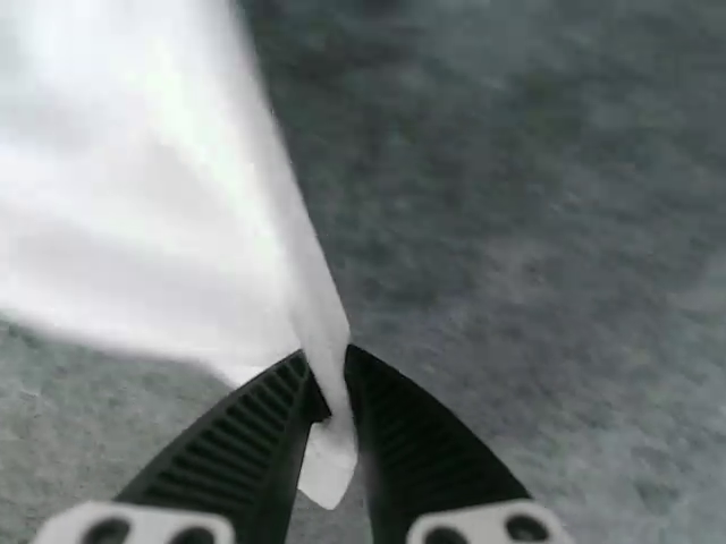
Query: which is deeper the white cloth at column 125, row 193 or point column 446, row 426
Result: the white cloth at column 125, row 193
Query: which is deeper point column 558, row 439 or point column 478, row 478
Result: point column 558, row 439
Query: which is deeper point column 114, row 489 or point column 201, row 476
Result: point column 114, row 489
